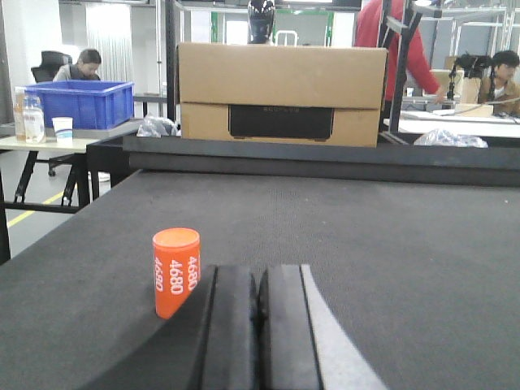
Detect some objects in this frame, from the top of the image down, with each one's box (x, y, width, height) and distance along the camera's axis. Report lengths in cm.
cardboard box: [179, 43, 208, 103]; 91.4 cm
blue plastic crate: [26, 80, 108, 49]; 152.7 cm
plastic bottle: [24, 93, 22, 50]; 140.7 cm
glossy black object: [228, 105, 106, 35]; 93.7 cm
paper cup: [52, 117, 21, 27]; 145.1 cm
clear plastic bag: [414, 129, 74, 19]; 168.6 cm
paper cup: [153, 228, 48, 91]; 38.2 cm

